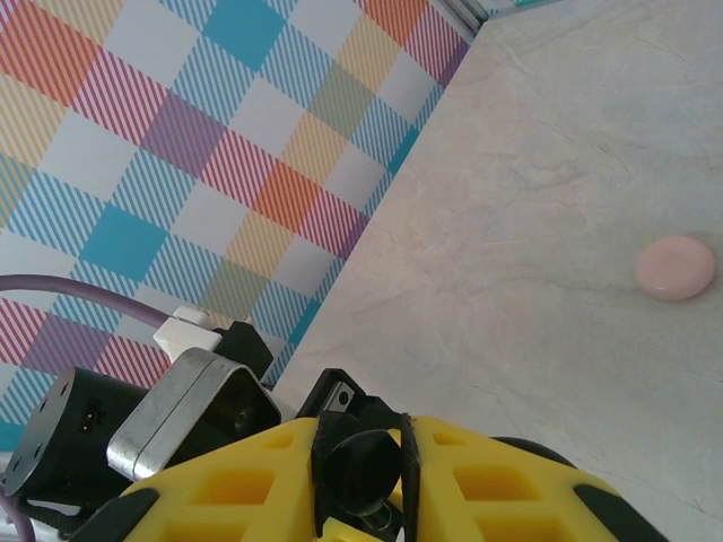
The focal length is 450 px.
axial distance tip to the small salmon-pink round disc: 0.220 meters
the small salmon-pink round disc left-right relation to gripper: right
